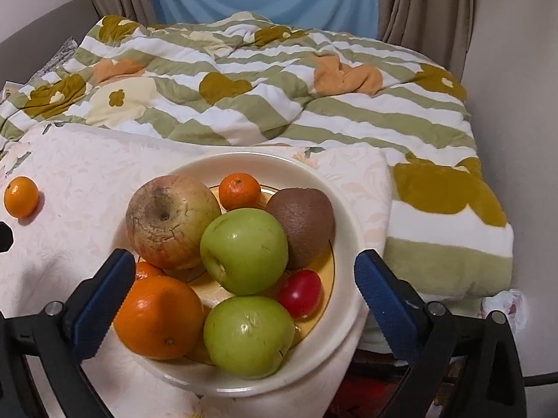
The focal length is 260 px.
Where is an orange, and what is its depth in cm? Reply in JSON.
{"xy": [160, 317], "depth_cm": 12.5}
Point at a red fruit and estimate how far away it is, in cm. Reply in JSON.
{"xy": [300, 294], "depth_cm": 15.5}
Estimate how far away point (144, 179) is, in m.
0.285
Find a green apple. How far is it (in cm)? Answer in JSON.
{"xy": [243, 246], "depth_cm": 13.9}
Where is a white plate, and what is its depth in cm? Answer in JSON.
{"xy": [279, 173], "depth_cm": 23.0}
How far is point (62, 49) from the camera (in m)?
1.149
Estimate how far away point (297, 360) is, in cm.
12.8
